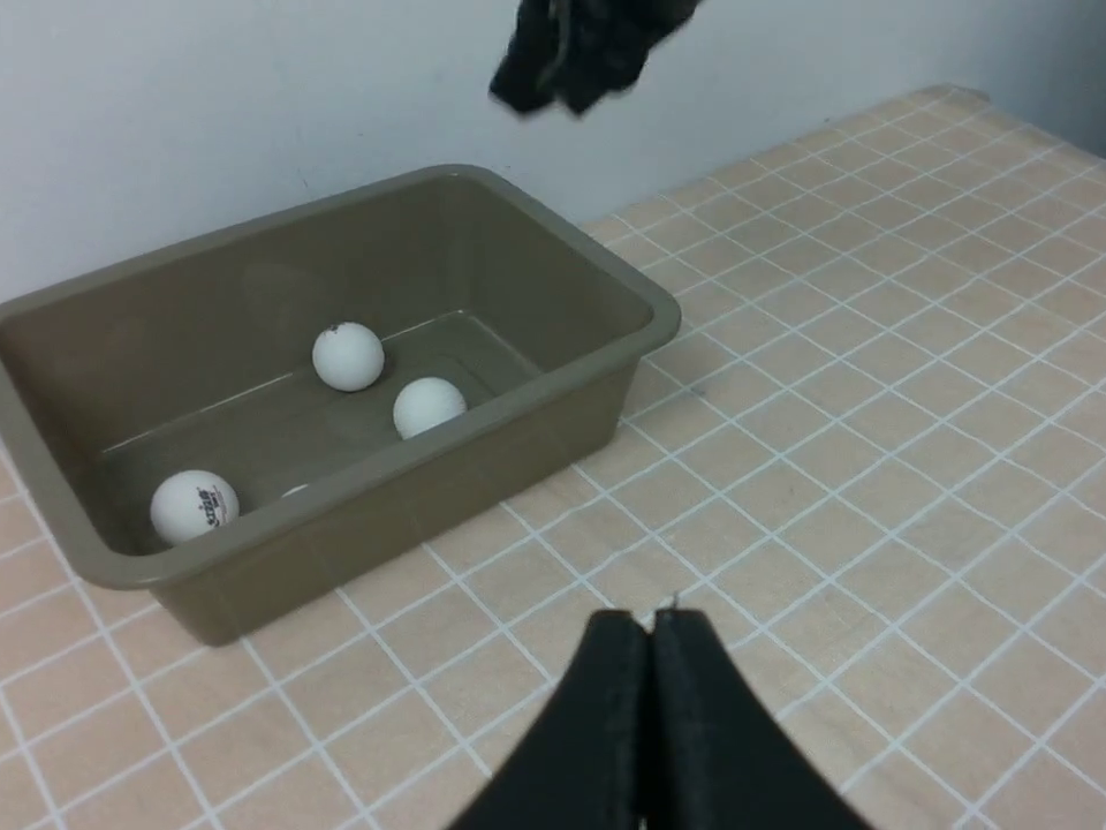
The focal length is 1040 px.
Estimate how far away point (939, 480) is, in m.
0.594
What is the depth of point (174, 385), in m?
0.594
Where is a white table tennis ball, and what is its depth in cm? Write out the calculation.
Position in the image: (347, 344)
Endpoints: (312, 357), (384, 357)
Span in the image = 384 − 312 = 72 px
Physical span ≈ 4.1 cm
Depth = focal length × physical span / span in the image = 1040 × 4.1 / 72 = 59.2 cm
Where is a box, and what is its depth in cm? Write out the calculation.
Position in the image: (142, 367)
Endpoints: (41, 510), (588, 236)
Span in the image = √((588 − 41)² + (510 − 236)²) = 612 px
Physical span ≈ 30.8 cm
Depth = focal length × physical span / span in the image = 1040 × 30.8 / 612 = 52.3 cm
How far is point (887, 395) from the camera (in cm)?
65.5
